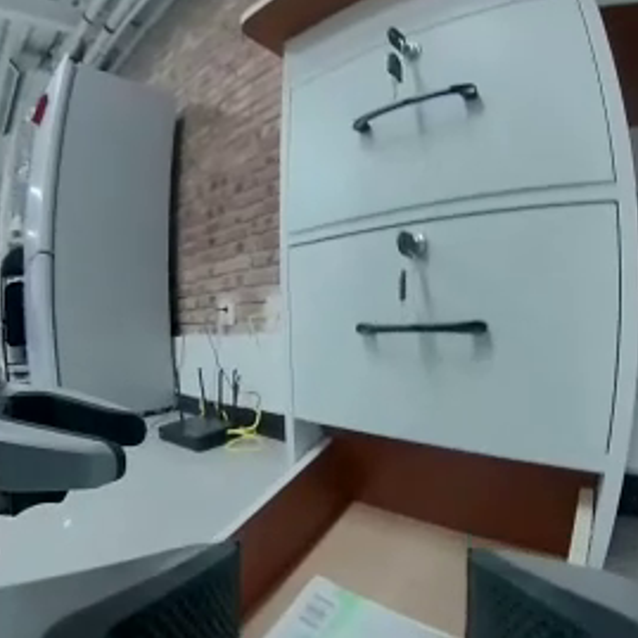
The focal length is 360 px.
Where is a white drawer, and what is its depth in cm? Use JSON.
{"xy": [525, 387], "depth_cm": 24.6}
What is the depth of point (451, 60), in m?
0.236
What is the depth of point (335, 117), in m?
0.310
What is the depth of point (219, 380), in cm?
132.5
